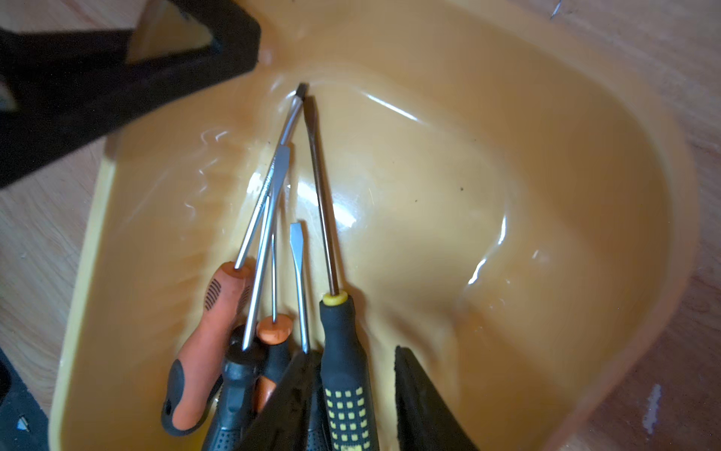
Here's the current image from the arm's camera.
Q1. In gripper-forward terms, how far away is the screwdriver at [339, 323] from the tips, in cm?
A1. 3 centimeters

